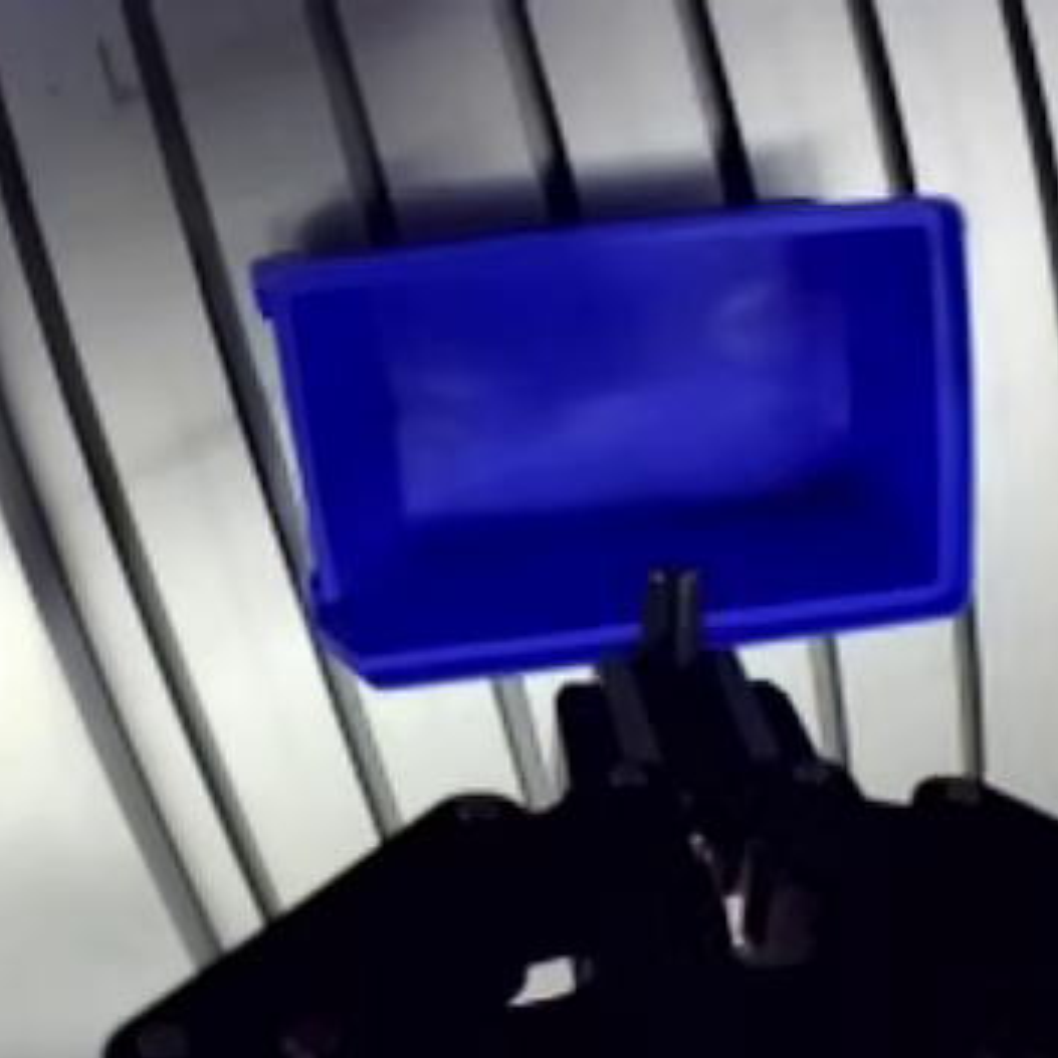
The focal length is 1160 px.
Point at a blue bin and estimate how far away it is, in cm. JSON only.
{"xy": [604, 402], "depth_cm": 32.7}
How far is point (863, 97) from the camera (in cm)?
29.8
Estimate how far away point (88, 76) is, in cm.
29.4
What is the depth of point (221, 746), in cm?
36.4
